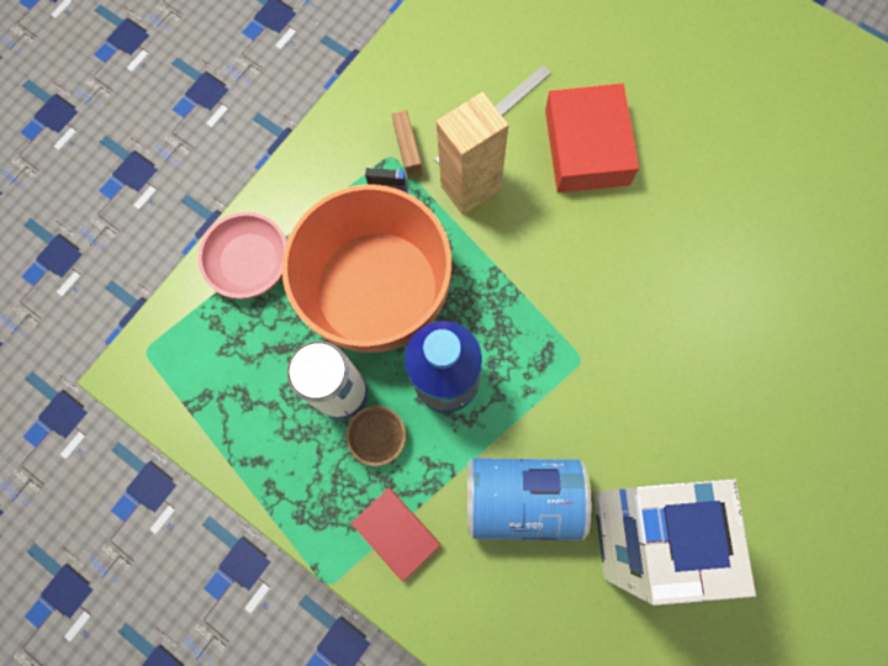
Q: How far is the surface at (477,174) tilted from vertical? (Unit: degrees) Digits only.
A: 0
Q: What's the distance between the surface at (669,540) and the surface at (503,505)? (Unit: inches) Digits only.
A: 6.3
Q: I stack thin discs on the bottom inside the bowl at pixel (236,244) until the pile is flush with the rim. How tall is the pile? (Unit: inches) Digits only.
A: 0.8
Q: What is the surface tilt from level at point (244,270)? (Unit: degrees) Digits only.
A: 0
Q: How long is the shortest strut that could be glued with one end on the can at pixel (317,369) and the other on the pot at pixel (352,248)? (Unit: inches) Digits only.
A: 0.4
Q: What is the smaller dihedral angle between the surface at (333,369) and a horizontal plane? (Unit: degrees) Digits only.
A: 0
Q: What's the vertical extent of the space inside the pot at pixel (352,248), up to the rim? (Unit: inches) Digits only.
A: 3.2
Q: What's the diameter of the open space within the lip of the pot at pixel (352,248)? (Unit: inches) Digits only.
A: 6.0
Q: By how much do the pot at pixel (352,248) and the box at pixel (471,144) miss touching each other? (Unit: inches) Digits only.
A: 1.7
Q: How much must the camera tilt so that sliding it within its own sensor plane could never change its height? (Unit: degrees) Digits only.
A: 14
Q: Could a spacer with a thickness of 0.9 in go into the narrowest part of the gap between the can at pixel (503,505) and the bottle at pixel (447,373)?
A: Yes.
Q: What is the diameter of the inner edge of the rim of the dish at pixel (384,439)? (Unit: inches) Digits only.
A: 2.1
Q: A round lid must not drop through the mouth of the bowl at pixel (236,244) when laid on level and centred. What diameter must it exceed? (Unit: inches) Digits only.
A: 3.4
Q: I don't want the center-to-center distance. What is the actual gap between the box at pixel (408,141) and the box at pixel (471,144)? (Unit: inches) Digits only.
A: 0.9
